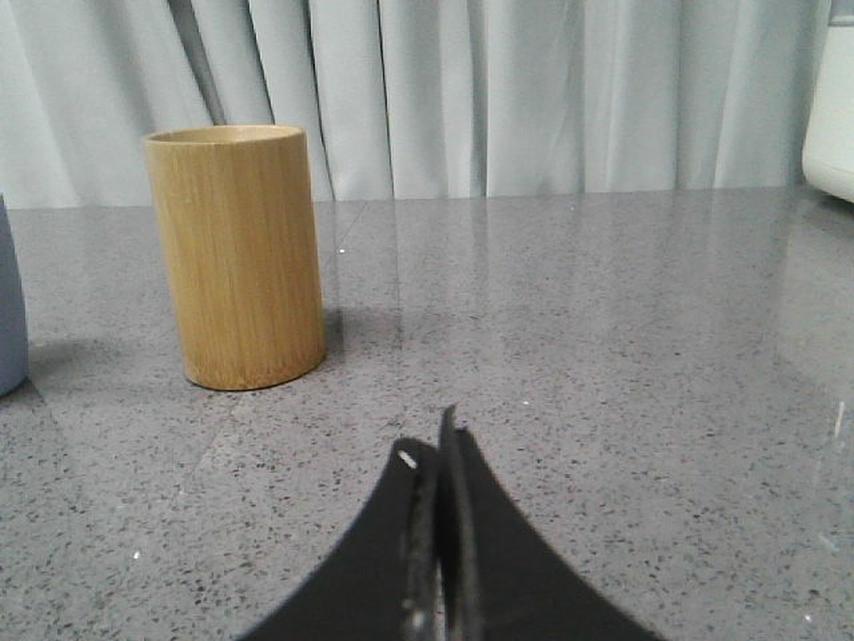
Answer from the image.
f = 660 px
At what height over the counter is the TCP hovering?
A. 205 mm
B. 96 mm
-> B.
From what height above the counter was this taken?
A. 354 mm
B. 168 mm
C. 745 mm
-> B.
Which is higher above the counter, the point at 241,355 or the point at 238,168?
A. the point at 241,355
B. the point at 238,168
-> B.
